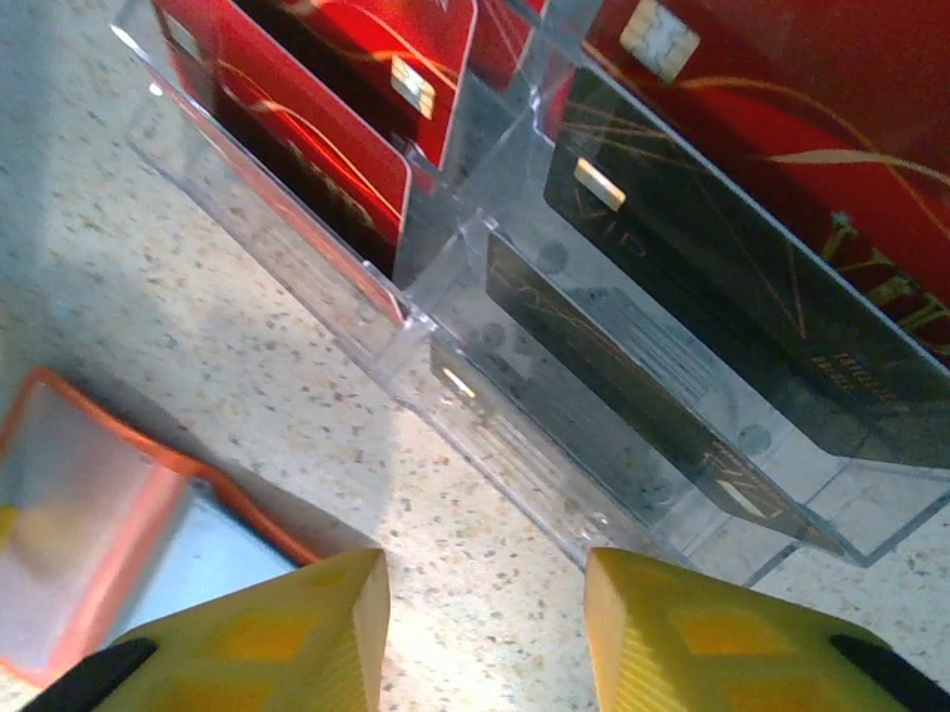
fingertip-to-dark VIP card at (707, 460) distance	6 cm.
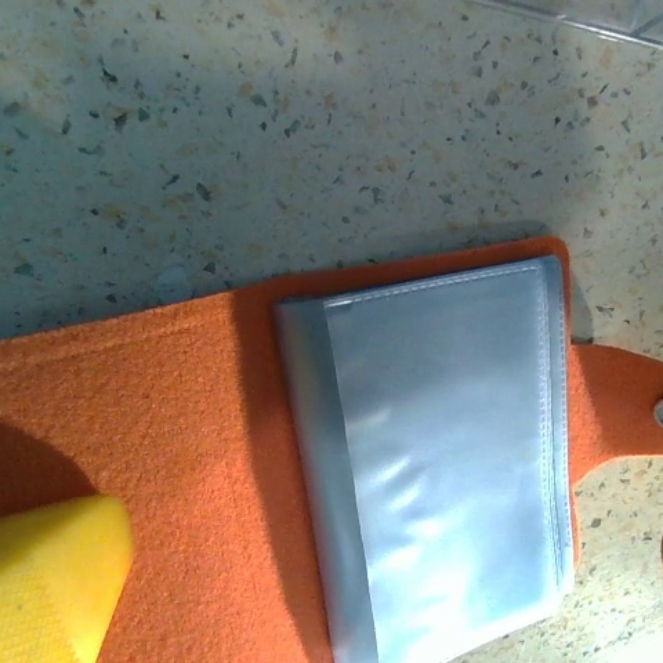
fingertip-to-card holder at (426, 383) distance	3 cm.
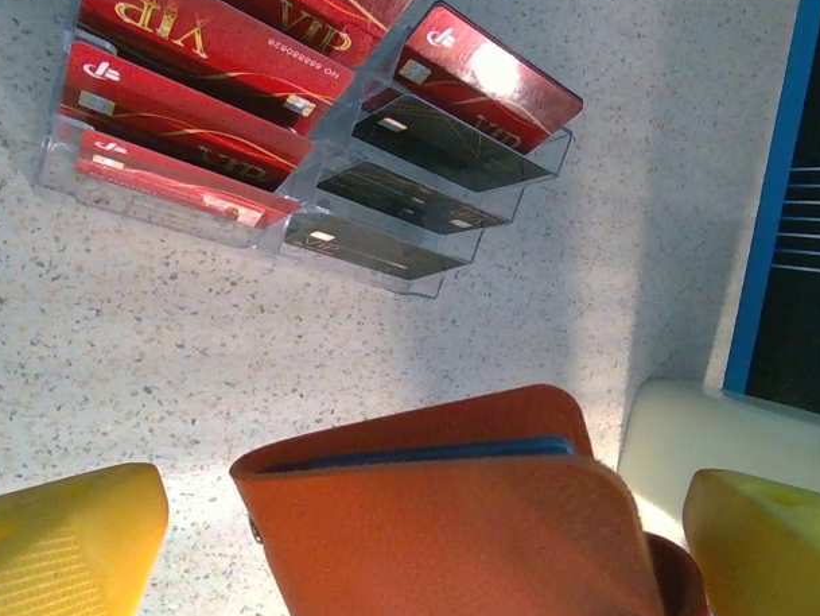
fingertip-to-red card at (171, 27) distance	17 cm.
